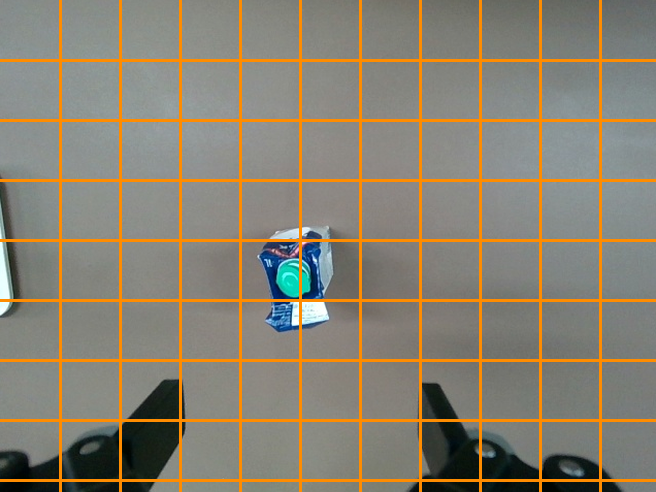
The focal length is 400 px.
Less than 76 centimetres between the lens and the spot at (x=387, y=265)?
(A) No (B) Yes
B
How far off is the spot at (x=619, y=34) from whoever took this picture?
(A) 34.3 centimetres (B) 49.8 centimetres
B
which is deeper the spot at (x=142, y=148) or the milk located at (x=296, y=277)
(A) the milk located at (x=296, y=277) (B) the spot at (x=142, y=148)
B
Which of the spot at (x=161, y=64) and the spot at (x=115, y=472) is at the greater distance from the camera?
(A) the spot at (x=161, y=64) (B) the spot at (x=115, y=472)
A
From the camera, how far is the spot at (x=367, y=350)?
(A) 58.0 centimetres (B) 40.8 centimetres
A
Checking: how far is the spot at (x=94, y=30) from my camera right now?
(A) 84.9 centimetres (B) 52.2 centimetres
B
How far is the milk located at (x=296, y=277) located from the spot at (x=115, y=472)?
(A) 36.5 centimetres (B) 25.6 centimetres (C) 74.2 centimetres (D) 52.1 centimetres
B
